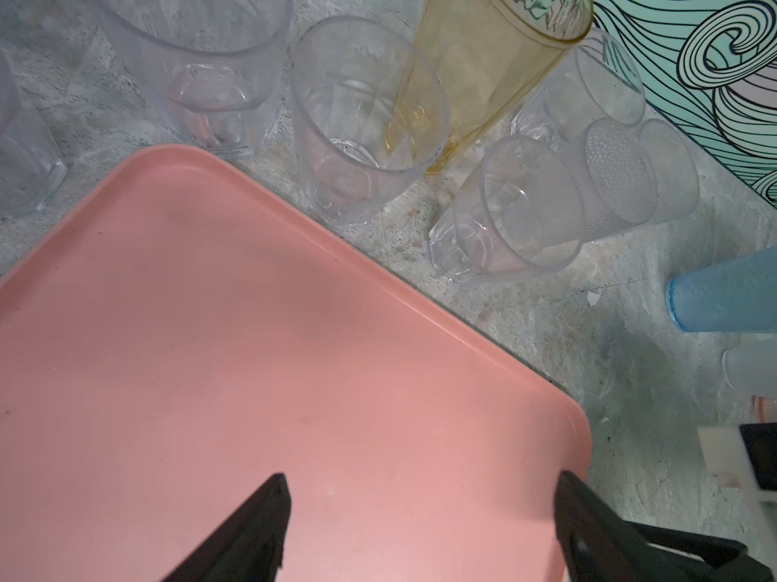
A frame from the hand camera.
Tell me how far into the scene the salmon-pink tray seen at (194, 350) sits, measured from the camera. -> Around 0.188 meters
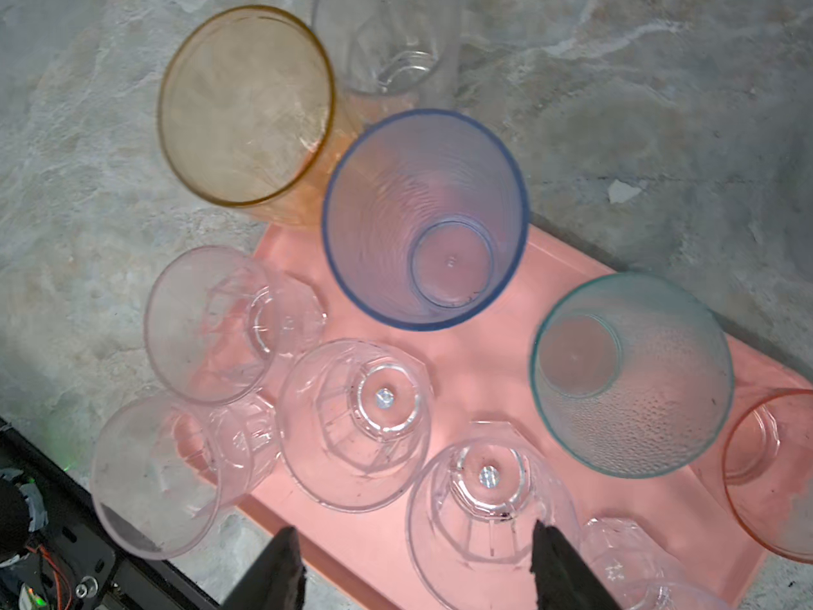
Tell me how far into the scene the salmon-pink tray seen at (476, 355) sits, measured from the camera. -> Around 0.306 meters
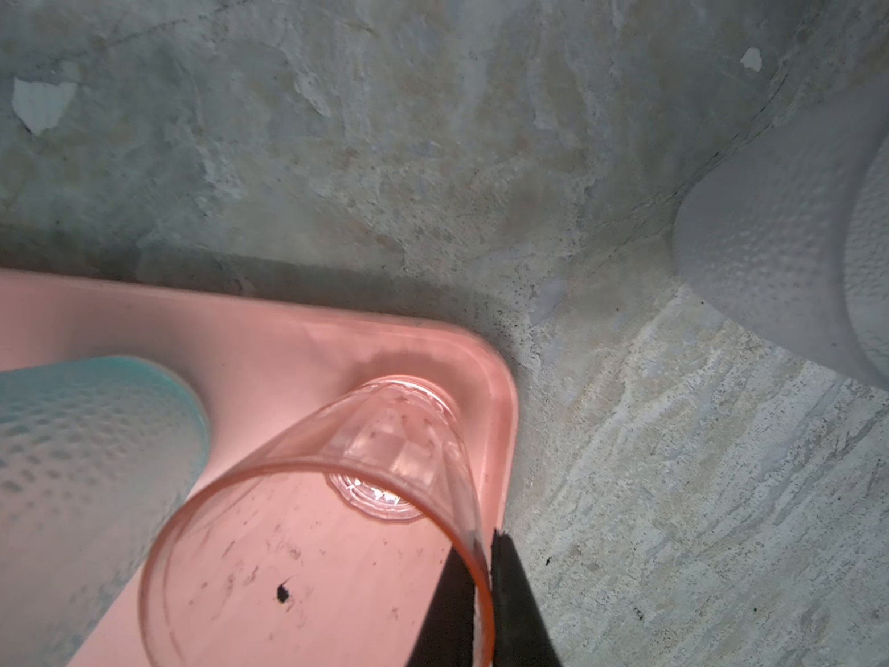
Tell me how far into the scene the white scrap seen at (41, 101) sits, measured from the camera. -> Around 0.123 meters
